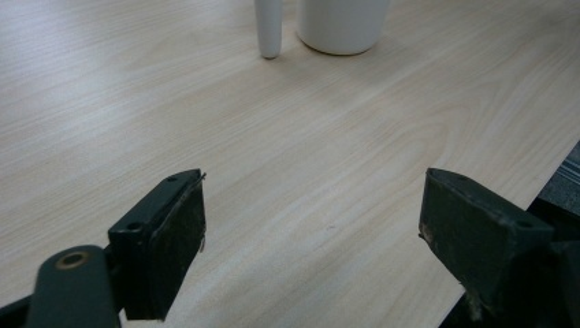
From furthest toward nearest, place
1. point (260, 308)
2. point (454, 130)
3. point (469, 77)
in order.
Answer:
point (469, 77) > point (454, 130) > point (260, 308)

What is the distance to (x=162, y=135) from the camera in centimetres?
17.6

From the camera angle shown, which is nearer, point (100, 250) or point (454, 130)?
point (100, 250)

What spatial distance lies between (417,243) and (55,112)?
224 mm

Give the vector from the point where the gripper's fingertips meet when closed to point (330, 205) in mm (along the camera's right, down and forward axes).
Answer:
(11, 14, 38)

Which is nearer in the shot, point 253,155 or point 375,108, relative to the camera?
point 253,155

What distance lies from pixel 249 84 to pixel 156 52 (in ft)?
0.28

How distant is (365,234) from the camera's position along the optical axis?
0.14 m

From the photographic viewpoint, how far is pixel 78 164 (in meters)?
0.16

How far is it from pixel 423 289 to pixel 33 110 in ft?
0.80

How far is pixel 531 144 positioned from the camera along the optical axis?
0.610ft

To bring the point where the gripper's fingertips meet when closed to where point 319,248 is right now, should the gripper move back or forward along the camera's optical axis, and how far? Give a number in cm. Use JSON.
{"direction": "forward", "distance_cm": 2.4}

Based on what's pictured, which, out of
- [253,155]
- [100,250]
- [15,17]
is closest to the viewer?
[100,250]

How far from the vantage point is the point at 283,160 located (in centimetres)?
16.9

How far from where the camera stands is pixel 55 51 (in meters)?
0.23

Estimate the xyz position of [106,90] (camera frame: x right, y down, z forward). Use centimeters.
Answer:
(-12.5, -5.0, 20.0)

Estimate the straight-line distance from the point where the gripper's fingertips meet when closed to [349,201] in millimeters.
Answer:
47

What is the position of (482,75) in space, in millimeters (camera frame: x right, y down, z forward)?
(150, -69, 230)

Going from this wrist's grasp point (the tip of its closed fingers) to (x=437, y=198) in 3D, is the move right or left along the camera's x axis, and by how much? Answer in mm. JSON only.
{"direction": "right", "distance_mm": 34}

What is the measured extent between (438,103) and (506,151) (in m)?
0.05

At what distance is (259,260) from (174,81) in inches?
5.70

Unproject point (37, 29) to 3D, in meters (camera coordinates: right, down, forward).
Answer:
(-0.209, -0.112, 0.244)

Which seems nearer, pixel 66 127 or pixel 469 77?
pixel 66 127

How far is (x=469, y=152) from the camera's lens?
179mm

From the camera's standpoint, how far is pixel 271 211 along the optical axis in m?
0.15

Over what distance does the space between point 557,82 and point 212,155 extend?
265mm

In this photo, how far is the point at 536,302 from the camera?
0.206 feet
